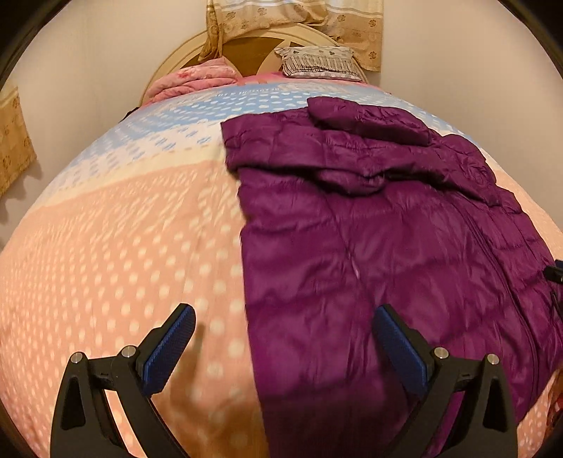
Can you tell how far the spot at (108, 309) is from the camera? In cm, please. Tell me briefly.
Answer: Estimated at 12.9 centimetres.
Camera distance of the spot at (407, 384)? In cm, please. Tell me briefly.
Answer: Looks like 6.1 centimetres.
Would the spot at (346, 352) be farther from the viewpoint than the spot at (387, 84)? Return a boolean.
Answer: false
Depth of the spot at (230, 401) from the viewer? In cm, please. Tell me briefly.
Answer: That's 9.5 centimetres.
